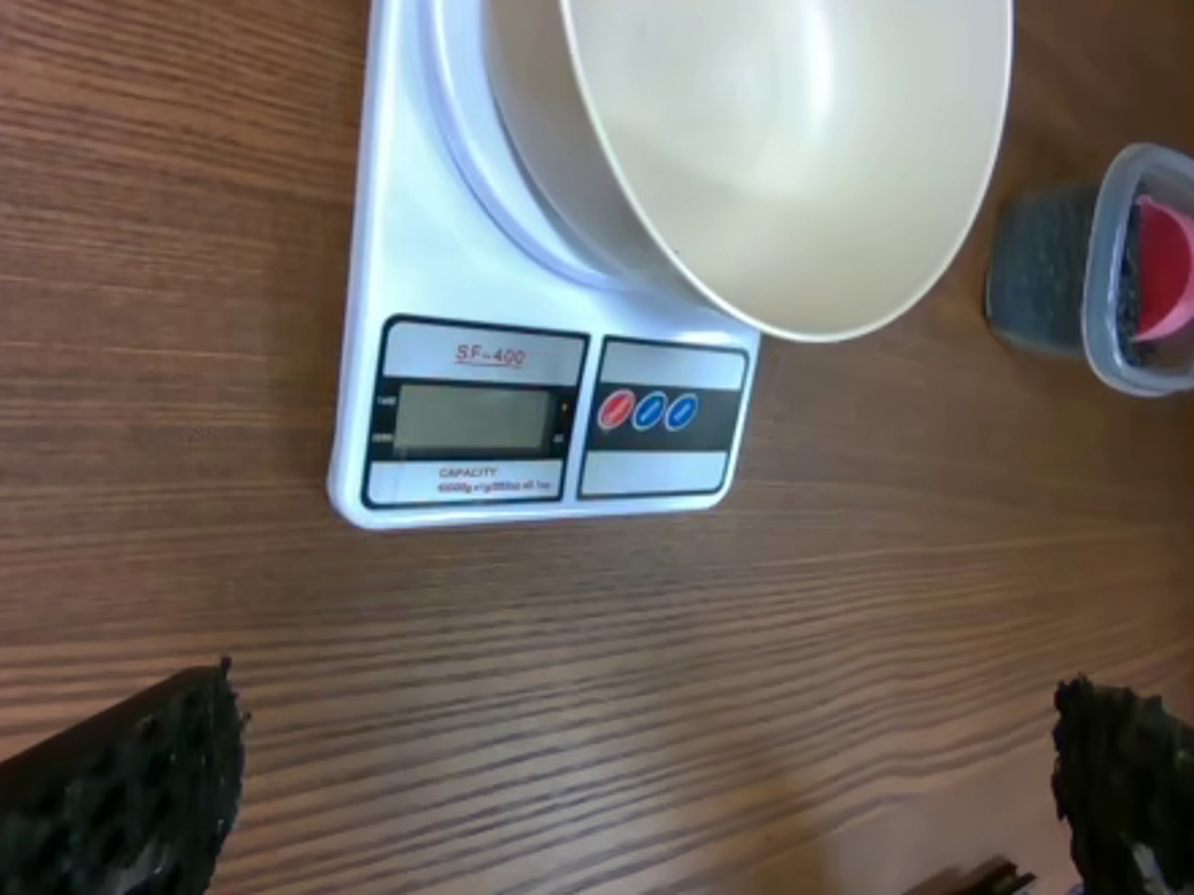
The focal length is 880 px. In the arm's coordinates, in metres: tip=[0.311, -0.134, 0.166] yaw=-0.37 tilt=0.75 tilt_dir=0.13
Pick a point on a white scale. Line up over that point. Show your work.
White scale: pixel (543, 400)
Spot straight below the gripper: (234, 469)
Error right in the picture ~ 0.086 m
Error up in the picture ~ 0.015 m
Picture right, in the arm's axes = (cos(yaw), sin(yaw)) = (cos(-0.37), sin(-0.37)) = (0.932, -0.362)
Picture up, in the arm's axes = (-sin(yaw), cos(yaw)) = (0.362, 0.932)
Move = error right * picture right + error up * picture up = 0.086 * (0.932, -0.362) + 0.015 * (0.362, 0.932) = (0.086, -0.017) m
Target = tip + move = (0.311, -0.134) + (0.086, -0.017) = (0.397, -0.151) m
Length of the move = sqrt(0.086**2 + (-0.017)**2) = 0.088 m
Lined up to begin with (within 0.02 m)? 0.088 >= 0.02, so no
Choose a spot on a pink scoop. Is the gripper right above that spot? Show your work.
Pink scoop: pixel (1179, 257)
Spot straight below the gripper: (234, 469)
Error right in the picture ~ 0.409 m
Error up in the picture ~ 0.072 m
Picture right, in the arm's axes = (cos(yaw), sin(yaw)) = (cos(-0.37), sin(-0.37)) = (0.932, -0.362)
Picture up, in the arm's axes = (-sin(yaw), cos(yaw)) = (0.362, 0.932)
Move = error right * picture right + error up * picture up = 0.409 * (0.932, -0.362) + 0.072 * (0.362, 0.932) = (0.407, -0.081) m
Target = tip + move = (0.311, -0.134) + (0.407, -0.081) = (0.718, -0.215) m
Length of the move = sqrt(0.407**2 + (-0.081)**2) = 0.415 m
Lined up (within 0.02 m)? 0.415 >= 0.02, so no
